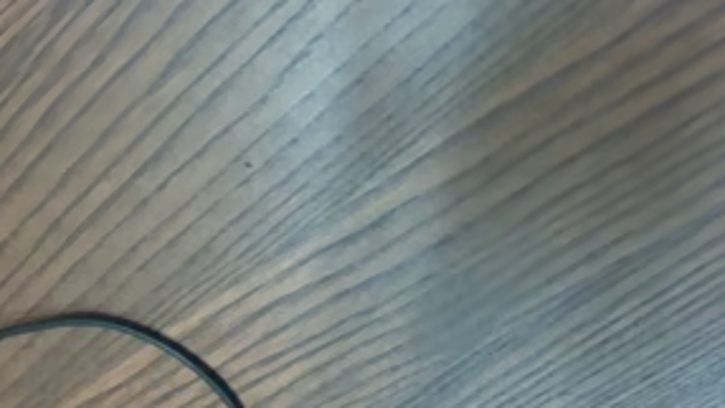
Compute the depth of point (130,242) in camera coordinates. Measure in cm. 30.8 centimetres
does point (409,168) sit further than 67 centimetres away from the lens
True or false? false
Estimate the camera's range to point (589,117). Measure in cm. 27.7 centimetres
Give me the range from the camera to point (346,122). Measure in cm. 28.8 centimetres
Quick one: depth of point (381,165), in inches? 11.4 inches
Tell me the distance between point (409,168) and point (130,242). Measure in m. 0.109 metres
